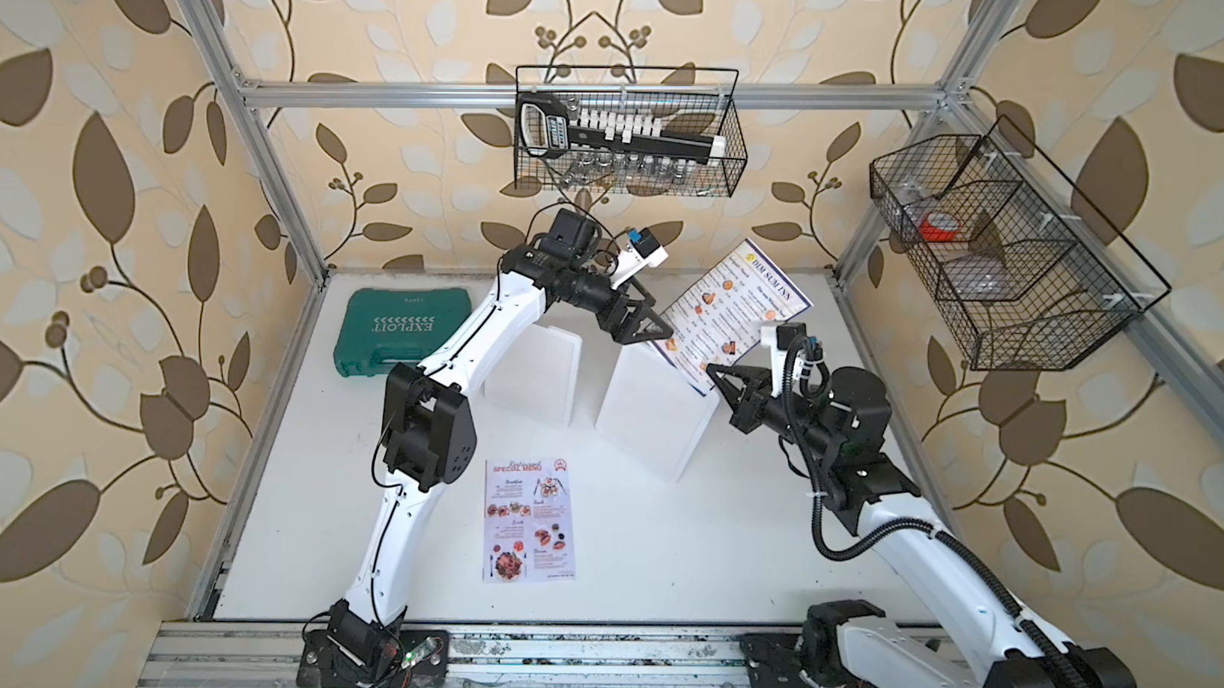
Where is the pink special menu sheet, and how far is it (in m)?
(529, 522), 0.881 m
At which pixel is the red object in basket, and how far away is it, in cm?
(930, 232), 82.5 cm
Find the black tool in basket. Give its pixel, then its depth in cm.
(549, 121), 85.1 cm
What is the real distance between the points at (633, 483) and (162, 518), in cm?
70.3
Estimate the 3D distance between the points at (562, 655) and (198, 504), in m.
0.601
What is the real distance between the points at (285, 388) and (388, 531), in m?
0.594
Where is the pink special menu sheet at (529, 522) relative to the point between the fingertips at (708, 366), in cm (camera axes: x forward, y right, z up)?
10.2, -25.6, -25.6
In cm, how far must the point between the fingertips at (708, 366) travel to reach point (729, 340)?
4.9
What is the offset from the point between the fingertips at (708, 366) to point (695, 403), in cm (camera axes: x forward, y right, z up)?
0.9, -1.6, -5.4
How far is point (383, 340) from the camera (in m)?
1.056
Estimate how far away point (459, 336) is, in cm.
62.3
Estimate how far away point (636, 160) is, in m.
0.893
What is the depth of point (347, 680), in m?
0.731
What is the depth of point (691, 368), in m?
0.795
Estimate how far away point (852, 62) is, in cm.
90.4
